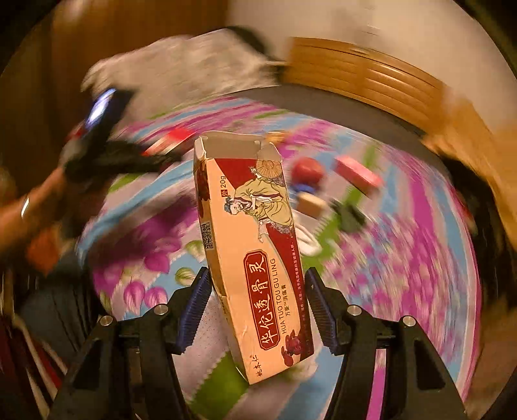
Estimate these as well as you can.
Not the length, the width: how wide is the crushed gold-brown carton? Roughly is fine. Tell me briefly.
Something like 56 mm.

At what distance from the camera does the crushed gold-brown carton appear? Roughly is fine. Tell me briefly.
112 mm.

